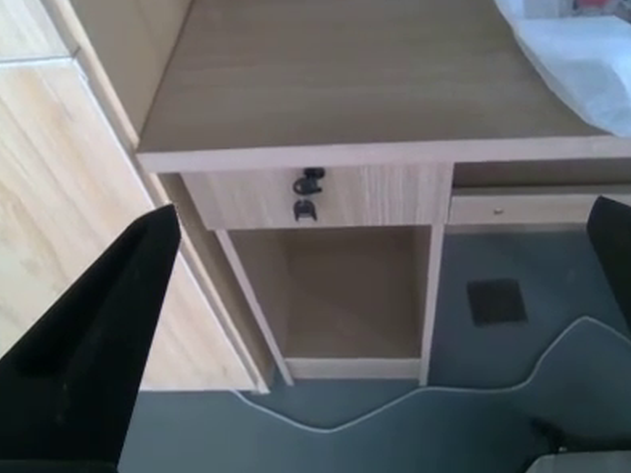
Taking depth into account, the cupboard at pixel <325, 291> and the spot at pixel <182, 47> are 575 mm apart.
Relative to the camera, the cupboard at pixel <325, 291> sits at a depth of 1067 mm.
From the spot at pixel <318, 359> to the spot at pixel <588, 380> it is 555 mm.
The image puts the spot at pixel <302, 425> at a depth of 1042 mm.
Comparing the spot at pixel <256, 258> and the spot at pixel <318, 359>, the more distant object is the spot at pixel <318, 359>.
